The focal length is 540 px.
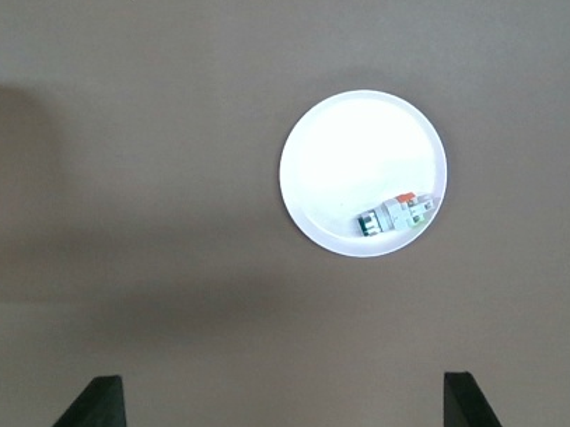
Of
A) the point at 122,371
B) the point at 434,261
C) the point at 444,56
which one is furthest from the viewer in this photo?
the point at 122,371

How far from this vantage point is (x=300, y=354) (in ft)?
2.141

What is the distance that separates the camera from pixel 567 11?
568mm

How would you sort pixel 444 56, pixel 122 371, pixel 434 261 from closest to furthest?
pixel 444 56, pixel 434 261, pixel 122 371

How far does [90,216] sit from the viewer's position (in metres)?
0.642

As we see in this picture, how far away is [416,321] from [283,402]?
18.8 cm

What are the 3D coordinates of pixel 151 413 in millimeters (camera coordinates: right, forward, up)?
(-160, 677, -242)

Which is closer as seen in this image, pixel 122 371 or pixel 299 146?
pixel 299 146

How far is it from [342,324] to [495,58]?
35.1 centimetres

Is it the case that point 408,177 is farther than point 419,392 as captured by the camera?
No

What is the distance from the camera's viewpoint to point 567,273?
0.615 metres

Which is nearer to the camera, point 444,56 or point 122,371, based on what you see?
point 444,56

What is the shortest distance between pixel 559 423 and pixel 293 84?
1.692 ft

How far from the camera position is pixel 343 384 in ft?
2.148

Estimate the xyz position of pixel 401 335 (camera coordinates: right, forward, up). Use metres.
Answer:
(0.138, 0.640, -0.144)

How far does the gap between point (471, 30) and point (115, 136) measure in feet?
1.368

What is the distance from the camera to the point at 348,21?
1.924ft

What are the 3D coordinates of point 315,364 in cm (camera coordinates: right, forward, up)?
(3.7, 65.3, -18.0)

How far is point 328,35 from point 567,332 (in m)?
0.445

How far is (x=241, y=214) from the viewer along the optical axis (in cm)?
63.0

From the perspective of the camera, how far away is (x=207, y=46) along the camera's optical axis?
60.1 centimetres

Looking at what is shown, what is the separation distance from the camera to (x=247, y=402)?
667mm
